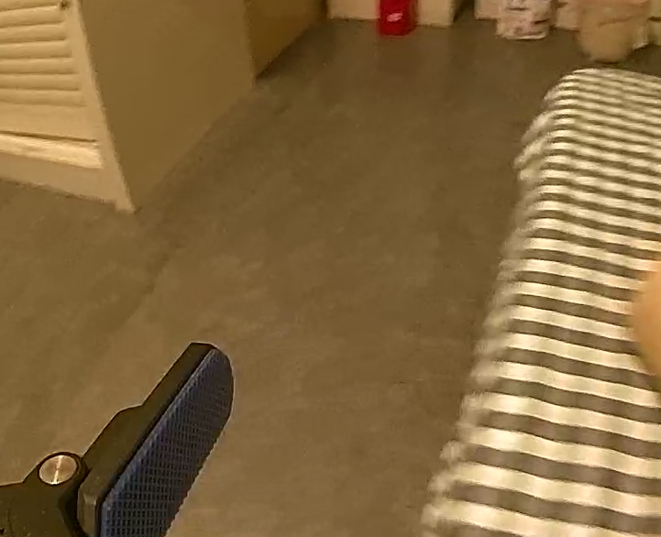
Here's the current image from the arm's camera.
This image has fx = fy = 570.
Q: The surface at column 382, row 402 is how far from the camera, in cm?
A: Looks like 83.4 centimetres.
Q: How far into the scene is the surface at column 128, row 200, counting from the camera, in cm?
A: I'd estimate 119.9 centimetres.
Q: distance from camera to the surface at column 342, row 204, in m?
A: Somewhere near 1.174 metres.
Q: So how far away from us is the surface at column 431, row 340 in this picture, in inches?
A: Close to 35.6 inches.
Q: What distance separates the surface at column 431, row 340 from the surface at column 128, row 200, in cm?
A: My estimate is 72.7 centimetres.
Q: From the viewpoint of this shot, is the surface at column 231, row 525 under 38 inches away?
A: Yep.
